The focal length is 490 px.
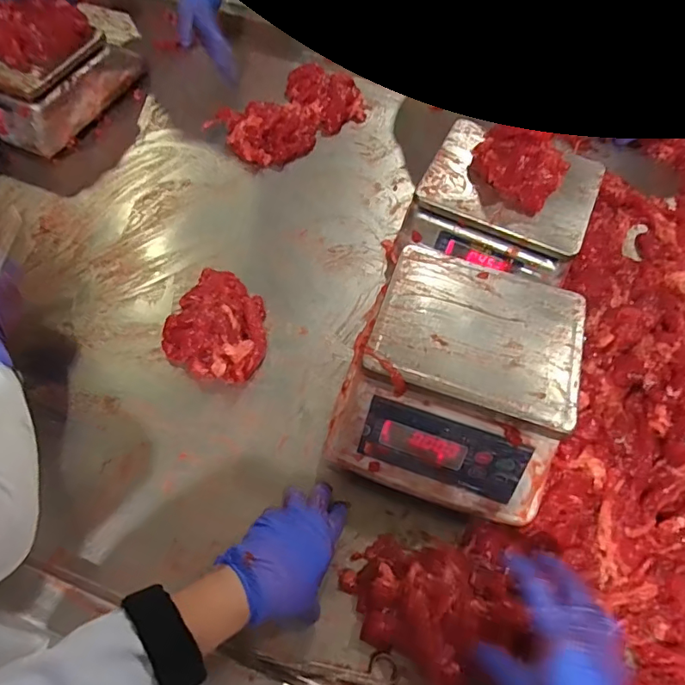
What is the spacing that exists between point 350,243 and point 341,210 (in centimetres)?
7.1

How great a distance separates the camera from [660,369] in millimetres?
555

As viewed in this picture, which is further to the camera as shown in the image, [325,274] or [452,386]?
[325,274]

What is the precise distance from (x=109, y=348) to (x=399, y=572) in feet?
1.450

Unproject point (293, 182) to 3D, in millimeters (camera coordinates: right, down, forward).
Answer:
(-80, -266, 817)

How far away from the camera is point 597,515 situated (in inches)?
20.78

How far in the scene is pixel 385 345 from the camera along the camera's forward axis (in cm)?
48.2

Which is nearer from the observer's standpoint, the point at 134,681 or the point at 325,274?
the point at 134,681

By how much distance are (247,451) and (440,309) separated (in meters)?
0.274

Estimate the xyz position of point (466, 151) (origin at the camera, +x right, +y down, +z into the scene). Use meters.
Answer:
(0.175, -0.270, 0.696)

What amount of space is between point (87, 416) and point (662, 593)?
25.46 inches

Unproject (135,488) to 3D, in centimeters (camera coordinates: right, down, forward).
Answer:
(-22.7, 16.0, 54.1)

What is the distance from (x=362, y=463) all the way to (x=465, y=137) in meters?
0.489

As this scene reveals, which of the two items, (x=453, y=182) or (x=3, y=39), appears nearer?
(x=453, y=182)

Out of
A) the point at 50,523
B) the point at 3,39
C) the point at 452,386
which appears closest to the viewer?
the point at 452,386

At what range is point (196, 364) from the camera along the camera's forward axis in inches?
23.92

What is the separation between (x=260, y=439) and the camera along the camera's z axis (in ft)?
1.918

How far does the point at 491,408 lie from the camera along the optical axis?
466 millimetres

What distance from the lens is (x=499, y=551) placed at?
512 millimetres

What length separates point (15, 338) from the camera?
2.024ft

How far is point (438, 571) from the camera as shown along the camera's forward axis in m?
0.474

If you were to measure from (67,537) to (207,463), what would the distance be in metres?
0.155

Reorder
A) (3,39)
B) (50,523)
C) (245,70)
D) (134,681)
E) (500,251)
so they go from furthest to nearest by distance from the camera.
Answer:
(245,70), (3,39), (500,251), (50,523), (134,681)
